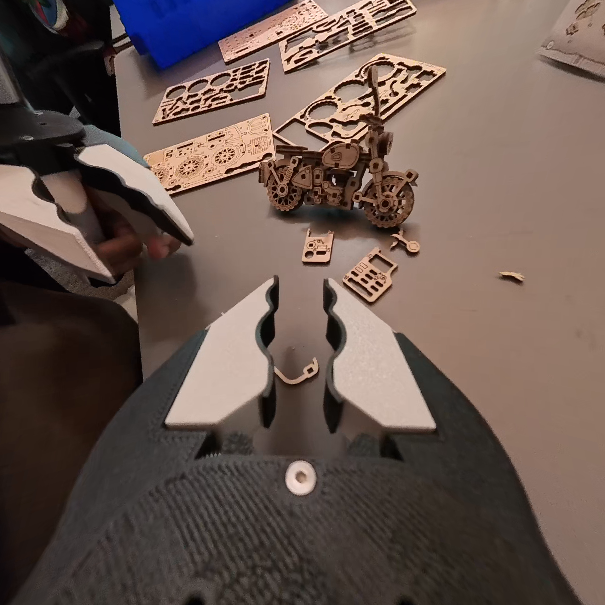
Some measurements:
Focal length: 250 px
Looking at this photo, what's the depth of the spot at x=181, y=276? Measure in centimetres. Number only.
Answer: 22.2
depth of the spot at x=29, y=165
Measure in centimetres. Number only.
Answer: 15.7
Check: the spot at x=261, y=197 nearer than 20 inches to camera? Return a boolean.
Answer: true
